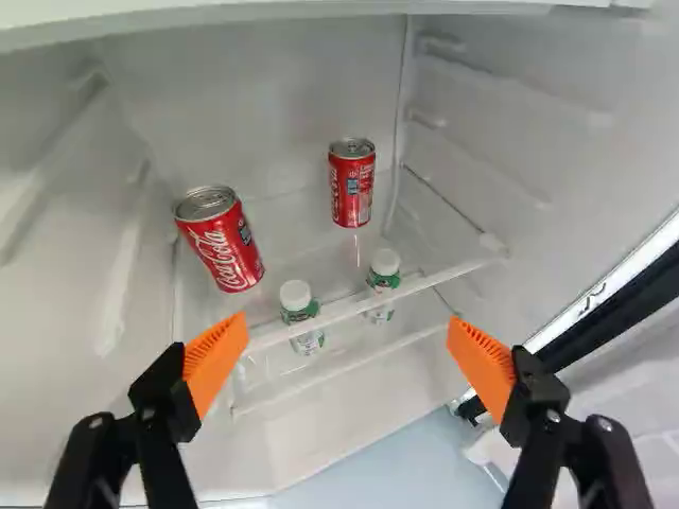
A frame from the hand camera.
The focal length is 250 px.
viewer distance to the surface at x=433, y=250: 47 cm.
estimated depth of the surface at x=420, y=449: 50 cm.
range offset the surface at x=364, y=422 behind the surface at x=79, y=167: 34 cm.
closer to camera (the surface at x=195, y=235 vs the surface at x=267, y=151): The surface at x=195, y=235.
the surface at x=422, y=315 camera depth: 48 cm.
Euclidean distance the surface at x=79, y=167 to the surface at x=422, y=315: 48 cm.
